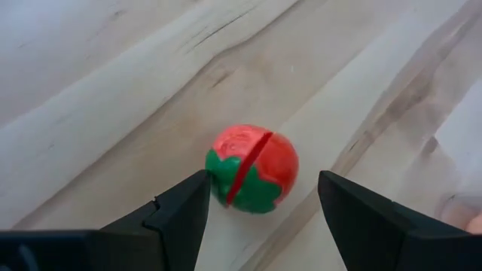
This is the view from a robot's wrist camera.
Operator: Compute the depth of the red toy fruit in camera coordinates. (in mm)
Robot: Around 105 millimeters
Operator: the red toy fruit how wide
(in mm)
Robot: Around 43 millimeters
